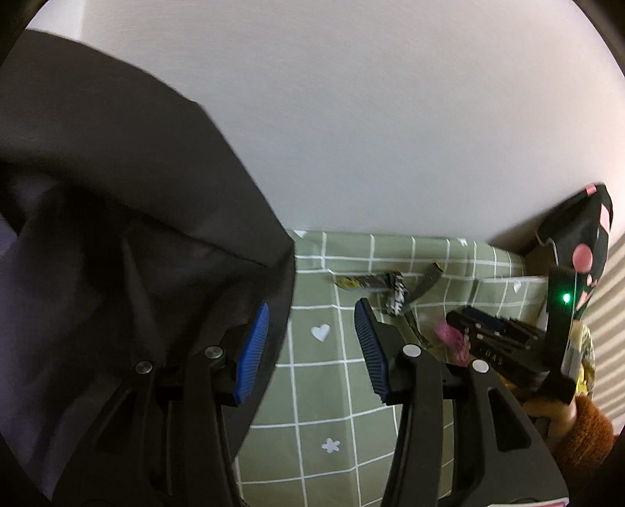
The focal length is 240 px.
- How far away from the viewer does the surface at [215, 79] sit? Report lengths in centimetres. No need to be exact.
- 10 centimetres.
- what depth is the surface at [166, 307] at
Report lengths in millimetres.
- 141 millimetres.
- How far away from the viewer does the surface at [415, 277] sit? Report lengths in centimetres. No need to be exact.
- 23 centimetres.
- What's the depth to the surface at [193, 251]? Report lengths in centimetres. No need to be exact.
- 14 centimetres.
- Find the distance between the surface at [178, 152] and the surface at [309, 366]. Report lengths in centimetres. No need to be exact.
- 17 centimetres.
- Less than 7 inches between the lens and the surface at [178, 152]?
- Yes.
